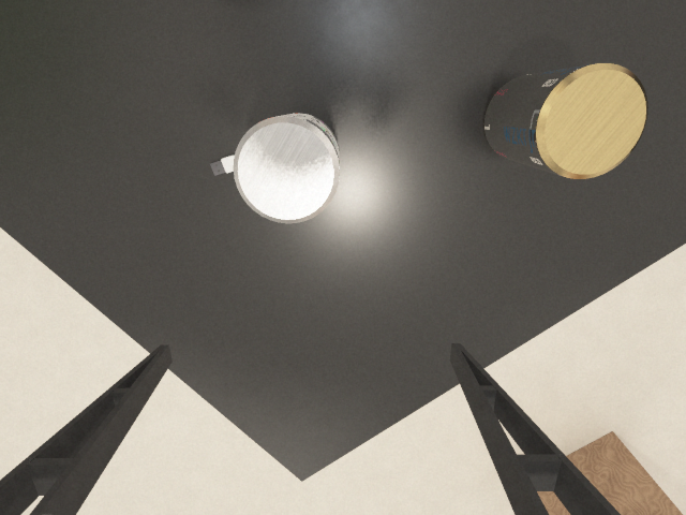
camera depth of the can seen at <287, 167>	26.8 cm
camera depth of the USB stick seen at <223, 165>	36.8 cm
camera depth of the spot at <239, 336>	44.4 cm
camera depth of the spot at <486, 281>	42.2 cm
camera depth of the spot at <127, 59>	34.2 cm
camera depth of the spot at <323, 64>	34.5 cm
